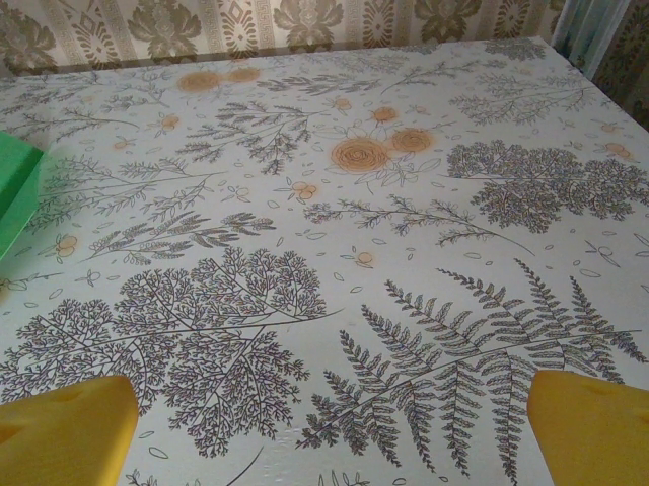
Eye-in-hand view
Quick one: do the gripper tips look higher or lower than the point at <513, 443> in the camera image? Higher.
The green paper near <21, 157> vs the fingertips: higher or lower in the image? Higher.
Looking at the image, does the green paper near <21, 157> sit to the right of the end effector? No.
